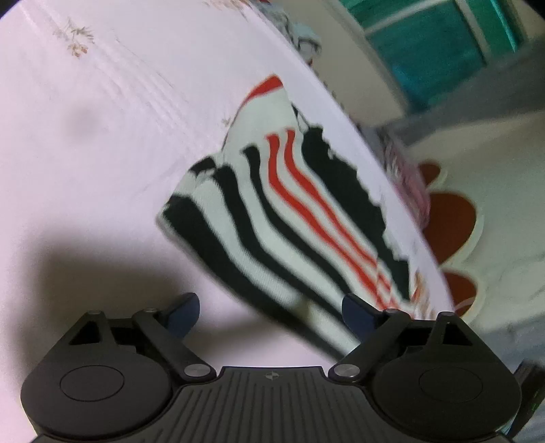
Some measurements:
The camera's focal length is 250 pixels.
Please identify which of point <221, 317> and point <106, 254> is nearest the camera.
Point <106, 254>.
Please identify which of point <150, 249> and point <359, 192> is nearest the camera.
Point <150, 249>.
Please identify which of point <208, 42> and point <128, 113> is nearest the camera.
Point <128, 113>.
So how far is point <359, 192> from point <187, 81>? (Unit: inches)
12.0 inches.
Camera-to-point <187, 81> range? (Unit: inches)
6.9 inches.
How far do you reckon point <128, 113> is from point <106, 254>? (Unit: inches)
3.6 inches.
